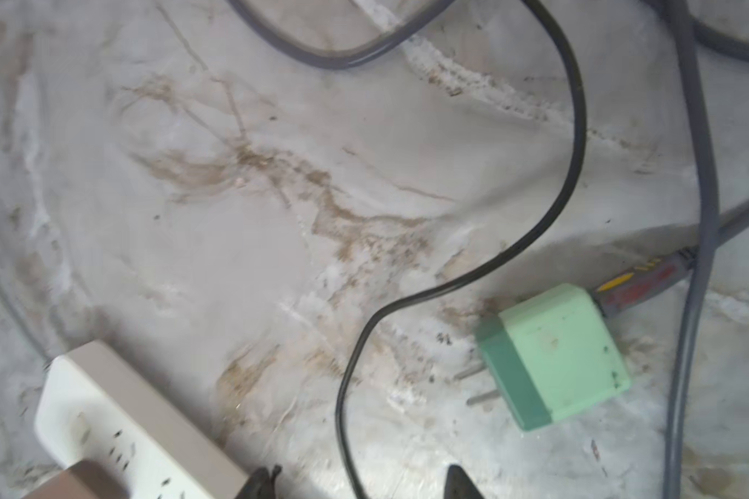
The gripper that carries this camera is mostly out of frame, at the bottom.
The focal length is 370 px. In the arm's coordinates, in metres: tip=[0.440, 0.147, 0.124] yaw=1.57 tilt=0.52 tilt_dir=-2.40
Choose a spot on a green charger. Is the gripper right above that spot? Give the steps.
Green charger: at (555, 354)
Where the gripper would land: (429, 368)
Offset right in the picture: about 0.053 m
Offset up in the picture: about 0.020 m
Picture right, in the arm's axes = (cos(yaw), sin(yaw)) = (cos(1.57), sin(1.57)) = (0.001, 1.000)
Picture up, in the arm's axes = (-sin(yaw), cos(yaw)) = (-1.000, 0.001)
Move = offset right * picture right + offset up * picture up = 0.053 * (0.001, 1.000) + 0.020 * (-1.000, 0.001) = (-0.020, 0.053) m
Target = tip + move = (0.440, 0.147) + (-0.020, 0.053) = (0.420, 0.200) m
Length of the move = sqrt((-0.020)^2 + 0.053^2) = 0.057 m
Lined up (within 0.02 m)? 0.057 >= 0.02, so no
